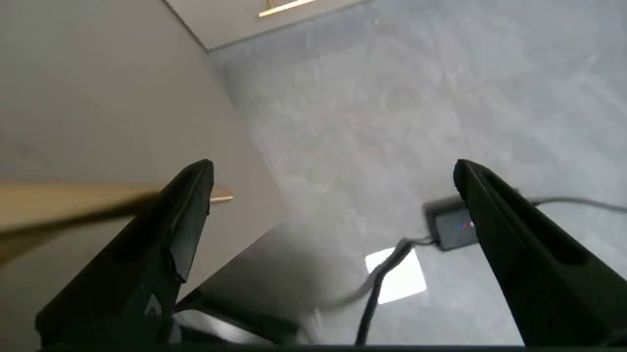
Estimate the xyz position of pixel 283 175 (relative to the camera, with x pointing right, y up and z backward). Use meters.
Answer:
(-0.067, 0.000, -0.749)

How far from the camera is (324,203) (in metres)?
0.742

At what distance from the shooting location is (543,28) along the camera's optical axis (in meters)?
0.767

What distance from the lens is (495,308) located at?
2.334 feet

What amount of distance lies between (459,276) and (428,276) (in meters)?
0.070

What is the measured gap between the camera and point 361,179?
0.742m

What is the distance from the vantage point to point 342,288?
728mm

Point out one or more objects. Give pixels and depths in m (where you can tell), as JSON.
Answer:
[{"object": "gold bar handle", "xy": [88, 210]}, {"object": "beige cabinet door", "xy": [97, 97]}, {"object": "grey tiled floor", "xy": [410, 97], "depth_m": 0.761}]

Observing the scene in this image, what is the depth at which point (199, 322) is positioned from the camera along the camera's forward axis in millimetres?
526

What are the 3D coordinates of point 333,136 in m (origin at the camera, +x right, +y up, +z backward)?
(0.049, 0.091, -0.754)

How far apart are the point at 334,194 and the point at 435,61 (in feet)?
1.310

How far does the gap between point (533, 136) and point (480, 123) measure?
0.438 ft

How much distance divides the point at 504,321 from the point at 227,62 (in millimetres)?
866

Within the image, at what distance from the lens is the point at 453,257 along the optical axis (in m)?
0.724

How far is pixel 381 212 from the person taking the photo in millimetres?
731
